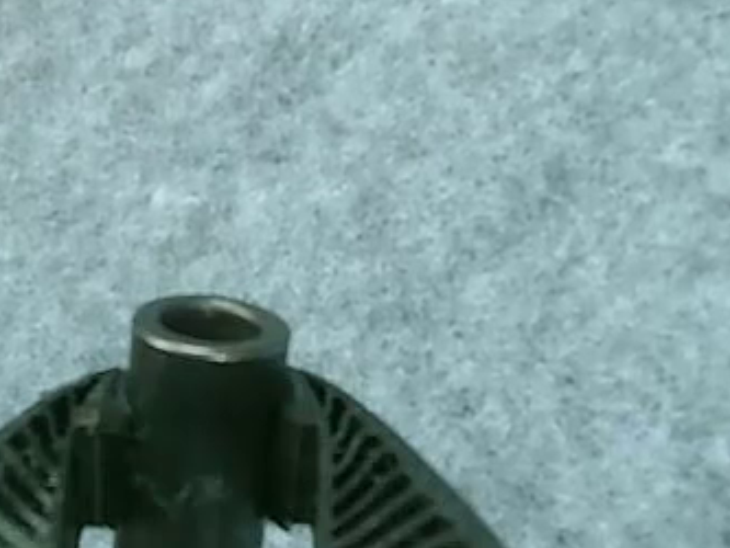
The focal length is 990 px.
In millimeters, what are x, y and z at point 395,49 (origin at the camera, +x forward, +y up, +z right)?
(166, 38, 5)

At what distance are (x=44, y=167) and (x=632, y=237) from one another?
0.103 m

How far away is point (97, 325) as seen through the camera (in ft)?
0.562

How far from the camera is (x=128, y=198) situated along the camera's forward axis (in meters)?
0.174

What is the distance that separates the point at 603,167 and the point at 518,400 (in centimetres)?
3.8

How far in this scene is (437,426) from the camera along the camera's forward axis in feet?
0.511

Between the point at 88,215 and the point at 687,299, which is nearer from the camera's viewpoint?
the point at 687,299

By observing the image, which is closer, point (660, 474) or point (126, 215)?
point (660, 474)

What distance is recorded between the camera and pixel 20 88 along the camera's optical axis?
0.183 metres

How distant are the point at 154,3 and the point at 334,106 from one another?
4.2 centimetres

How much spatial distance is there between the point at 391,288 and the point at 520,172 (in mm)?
27

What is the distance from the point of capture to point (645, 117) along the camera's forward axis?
156mm

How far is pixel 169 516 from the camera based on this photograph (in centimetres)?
11.0

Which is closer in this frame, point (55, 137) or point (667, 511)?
point (667, 511)

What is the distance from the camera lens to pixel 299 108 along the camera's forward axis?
0.169m

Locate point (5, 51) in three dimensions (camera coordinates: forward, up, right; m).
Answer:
(0.185, 0.043, -0.070)

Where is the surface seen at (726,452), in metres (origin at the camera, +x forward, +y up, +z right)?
(0.146, -0.025, 0.050)

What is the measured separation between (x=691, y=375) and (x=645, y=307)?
0.037ft

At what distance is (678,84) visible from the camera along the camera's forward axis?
15.5 centimetres

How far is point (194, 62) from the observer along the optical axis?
6.89 inches

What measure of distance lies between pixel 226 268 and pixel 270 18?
4.5 centimetres
